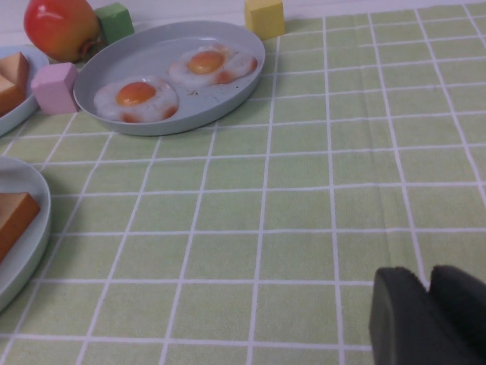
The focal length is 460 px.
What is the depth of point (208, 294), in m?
0.278
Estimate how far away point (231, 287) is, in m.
0.279
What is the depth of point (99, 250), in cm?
31.7
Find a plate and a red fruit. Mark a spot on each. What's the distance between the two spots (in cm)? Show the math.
Plate: pixel (139, 56), depth ≈ 50.3 cm
Red fruit: pixel (61, 21), depth ≈ 47.3 cm
Offset across the image ≈ 7.9 cm
Depth offset = 50.3 - 47.3 = 3.0 cm
Straight-line distance = sqrt(offset across the image^2 + depth offset^2) = sqrt(7.9^2 + 3.0^2) = 8.5 cm
